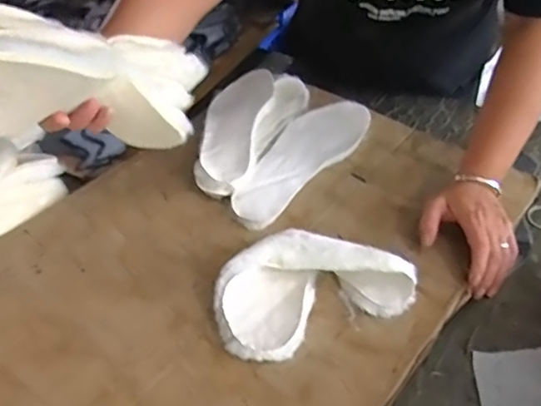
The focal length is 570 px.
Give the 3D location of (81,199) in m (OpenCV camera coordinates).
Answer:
(-0.246, -0.005, 0.742)

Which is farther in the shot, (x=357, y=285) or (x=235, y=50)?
(x=235, y=50)

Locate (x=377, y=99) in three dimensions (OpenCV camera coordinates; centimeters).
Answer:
(18.0, -17.4, 95.9)

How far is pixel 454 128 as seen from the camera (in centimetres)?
89.5

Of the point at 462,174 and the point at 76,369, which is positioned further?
the point at 462,174

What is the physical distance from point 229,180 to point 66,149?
0.298 meters

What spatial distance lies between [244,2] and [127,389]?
84.3 cm

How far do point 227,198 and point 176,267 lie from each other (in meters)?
0.121

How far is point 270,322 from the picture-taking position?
0.586m

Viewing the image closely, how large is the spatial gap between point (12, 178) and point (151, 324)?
0.896 ft

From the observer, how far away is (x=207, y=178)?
0.724 meters

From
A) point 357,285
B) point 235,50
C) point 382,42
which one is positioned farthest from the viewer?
point 235,50

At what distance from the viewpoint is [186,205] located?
73.1cm

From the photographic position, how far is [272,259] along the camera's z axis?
59.8 centimetres

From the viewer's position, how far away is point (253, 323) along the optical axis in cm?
58.6

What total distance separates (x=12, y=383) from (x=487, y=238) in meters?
0.518

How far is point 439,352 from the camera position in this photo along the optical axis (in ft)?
1.952

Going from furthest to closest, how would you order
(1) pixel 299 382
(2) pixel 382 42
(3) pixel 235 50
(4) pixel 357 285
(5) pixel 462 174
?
(3) pixel 235 50 → (2) pixel 382 42 → (5) pixel 462 174 → (4) pixel 357 285 → (1) pixel 299 382

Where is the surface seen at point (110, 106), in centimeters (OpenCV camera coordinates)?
(-15.8, -9.5, 56.1)

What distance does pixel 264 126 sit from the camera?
82.2cm

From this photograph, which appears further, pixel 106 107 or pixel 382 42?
pixel 382 42

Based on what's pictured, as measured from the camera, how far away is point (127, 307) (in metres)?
0.625

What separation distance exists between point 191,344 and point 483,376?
0.983ft
